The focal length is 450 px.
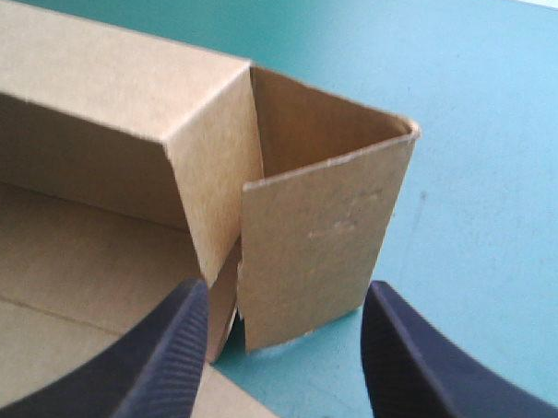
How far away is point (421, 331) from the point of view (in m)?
0.09

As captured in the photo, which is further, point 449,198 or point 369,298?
point 449,198

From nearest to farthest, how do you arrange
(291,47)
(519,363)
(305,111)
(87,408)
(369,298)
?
1. (87,408)
2. (369,298)
3. (305,111)
4. (519,363)
5. (291,47)

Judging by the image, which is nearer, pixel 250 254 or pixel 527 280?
pixel 250 254

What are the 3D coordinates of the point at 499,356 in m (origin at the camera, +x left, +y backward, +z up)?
(-0.169, -0.357, -0.113)

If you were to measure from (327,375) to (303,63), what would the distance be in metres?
0.34

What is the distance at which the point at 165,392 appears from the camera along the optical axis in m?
0.09

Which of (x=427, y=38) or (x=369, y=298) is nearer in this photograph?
(x=369, y=298)

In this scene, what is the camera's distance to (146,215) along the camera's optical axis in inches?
15.77

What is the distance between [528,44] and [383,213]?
42.4 centimetres

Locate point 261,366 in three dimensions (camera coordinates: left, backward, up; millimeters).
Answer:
(13, -347, -118)

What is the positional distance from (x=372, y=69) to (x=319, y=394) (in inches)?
14.06

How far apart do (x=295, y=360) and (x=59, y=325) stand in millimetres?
183

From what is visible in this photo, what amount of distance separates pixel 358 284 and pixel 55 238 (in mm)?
257

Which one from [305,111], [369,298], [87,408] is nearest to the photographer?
[87,408]

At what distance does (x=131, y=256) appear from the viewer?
0.39m

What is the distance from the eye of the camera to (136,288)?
1.227 feet

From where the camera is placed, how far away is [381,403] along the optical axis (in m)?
0.10

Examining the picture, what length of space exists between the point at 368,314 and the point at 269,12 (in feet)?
1.77

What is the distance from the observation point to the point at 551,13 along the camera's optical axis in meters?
0.59

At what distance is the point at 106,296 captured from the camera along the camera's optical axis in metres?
0.37

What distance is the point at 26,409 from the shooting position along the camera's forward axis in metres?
0.06

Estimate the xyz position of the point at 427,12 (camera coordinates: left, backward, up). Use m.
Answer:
(-0.192, -0.585, 0.255)
